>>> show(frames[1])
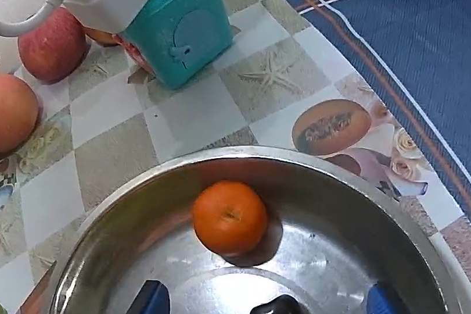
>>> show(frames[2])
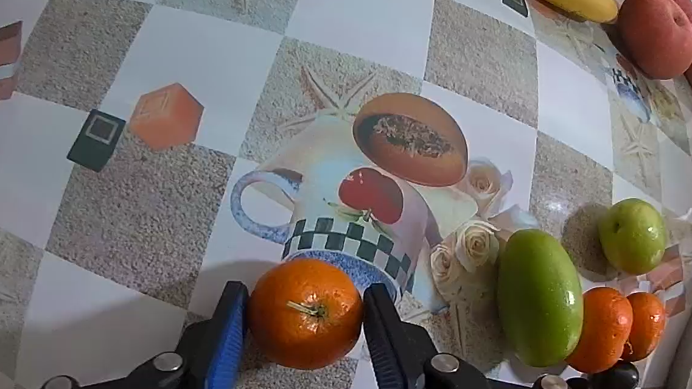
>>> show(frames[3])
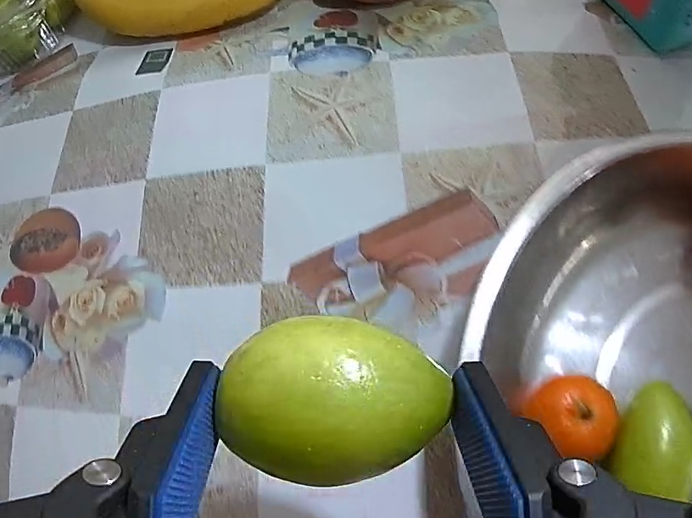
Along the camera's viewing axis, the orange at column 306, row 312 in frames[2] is 4.2 in out.
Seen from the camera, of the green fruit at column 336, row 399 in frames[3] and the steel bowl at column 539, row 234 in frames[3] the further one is the steel bowl.
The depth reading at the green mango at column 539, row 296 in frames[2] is 4.5 in.
